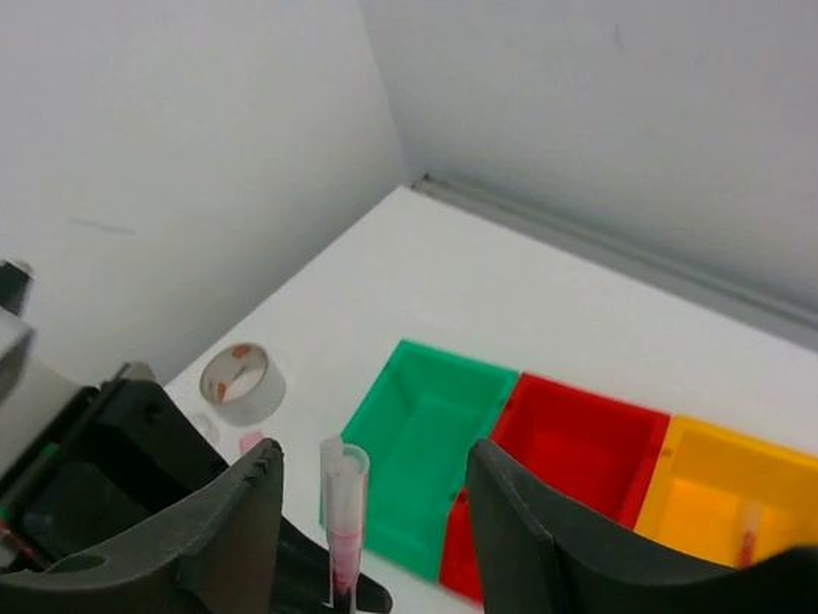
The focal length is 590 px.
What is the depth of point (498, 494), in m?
0.105
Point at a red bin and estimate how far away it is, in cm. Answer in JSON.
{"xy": [577, 449], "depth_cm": 51.1}
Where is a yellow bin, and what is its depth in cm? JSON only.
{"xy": [771, 483], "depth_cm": 41.6}
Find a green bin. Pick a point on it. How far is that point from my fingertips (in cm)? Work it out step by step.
Where the fingertips would meet: at (375, 454), depth ≈ 14.9 cm
Green bin: at (423, 425), depth ≈ 57.7 cm
Ahead = object depth - fingertip depth = 57.7 - 14.9 = 42.8 cm
Right of the fingertips ≈ 4.2 cm
Down from the fingertips ≈ 3.9 cm
Straight-line distance = sqrt(ahead^2 + right^2 + down^2) = sqrt(42.8^2 + 4.2^2 + 3.9^2) = 43.2 cm
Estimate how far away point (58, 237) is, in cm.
65.3
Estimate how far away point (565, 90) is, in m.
0.618
